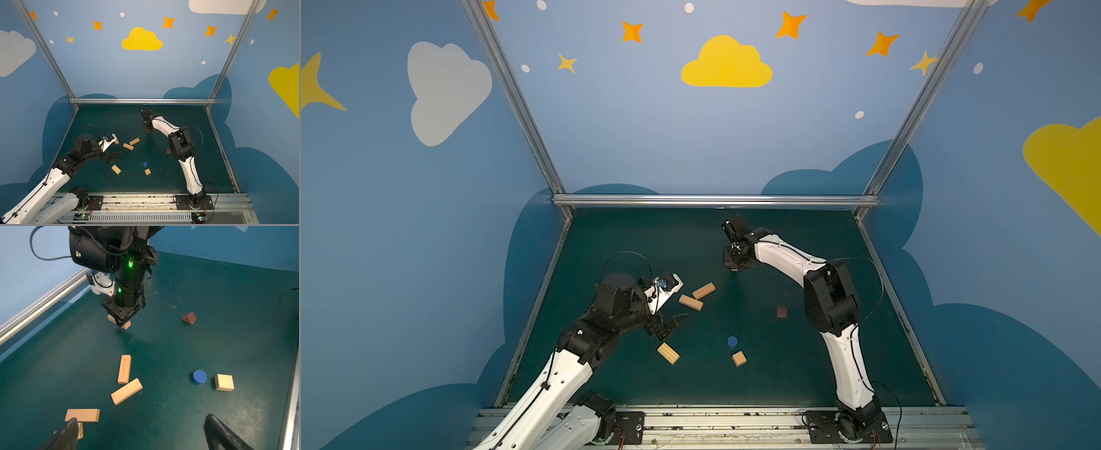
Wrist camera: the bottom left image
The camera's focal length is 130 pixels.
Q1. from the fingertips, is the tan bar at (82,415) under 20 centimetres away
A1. no

